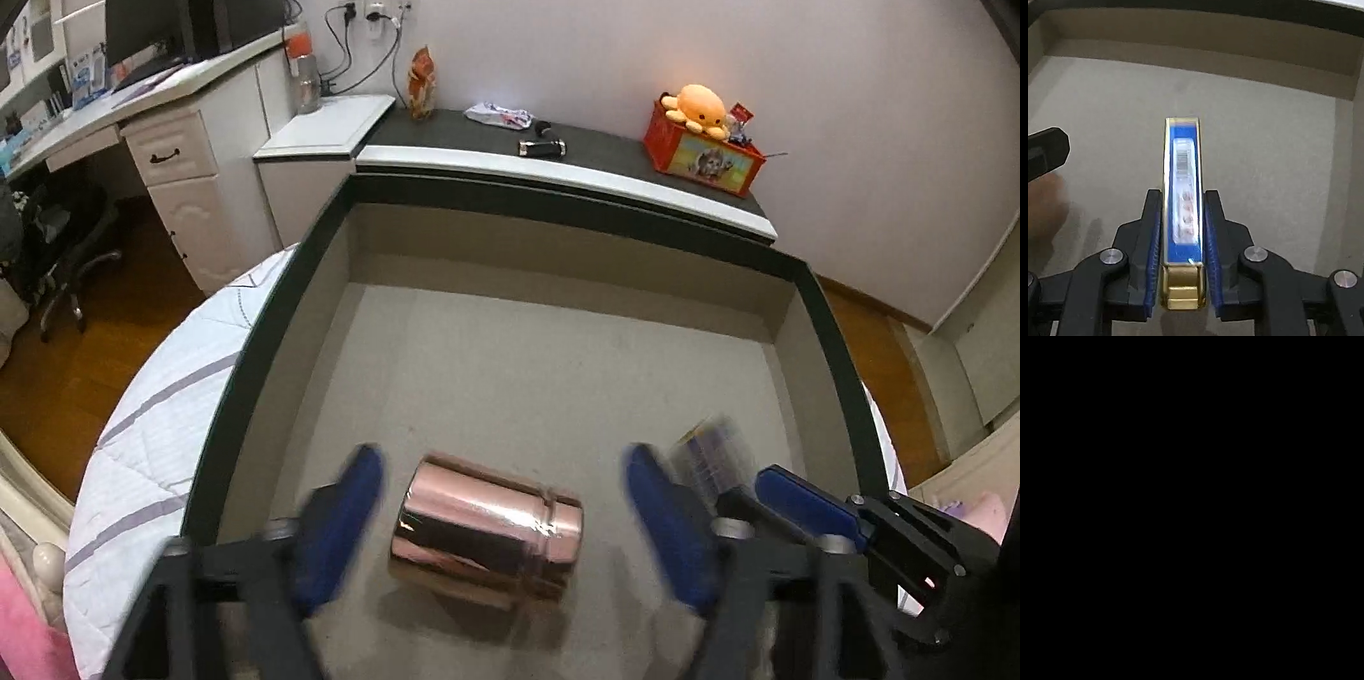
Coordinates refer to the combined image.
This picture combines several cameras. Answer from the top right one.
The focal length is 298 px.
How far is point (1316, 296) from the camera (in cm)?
6.2
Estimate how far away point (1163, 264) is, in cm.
9.0
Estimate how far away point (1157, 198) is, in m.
0.106
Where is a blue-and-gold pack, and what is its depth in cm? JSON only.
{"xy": [1183, 182], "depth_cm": 10.9}
